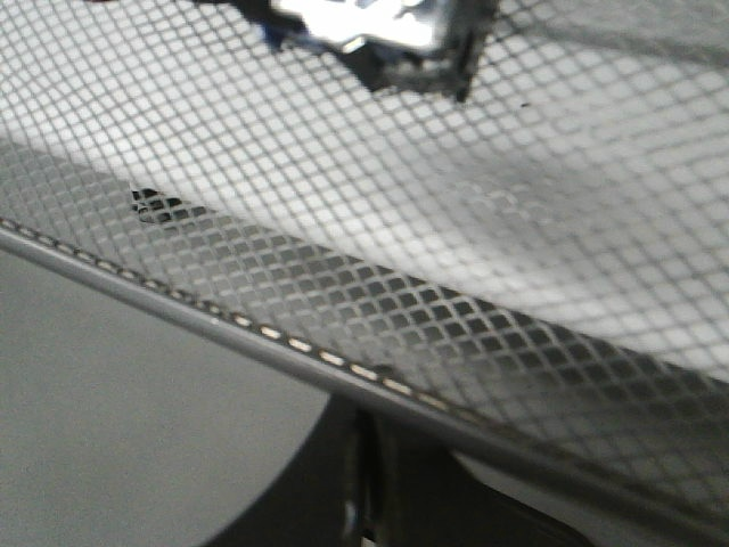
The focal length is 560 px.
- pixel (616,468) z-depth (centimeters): 17
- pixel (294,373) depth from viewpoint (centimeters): 12
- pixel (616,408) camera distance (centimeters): 18
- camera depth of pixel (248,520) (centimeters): 7
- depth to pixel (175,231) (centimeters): 22
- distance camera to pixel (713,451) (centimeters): 16
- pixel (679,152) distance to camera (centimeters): 18
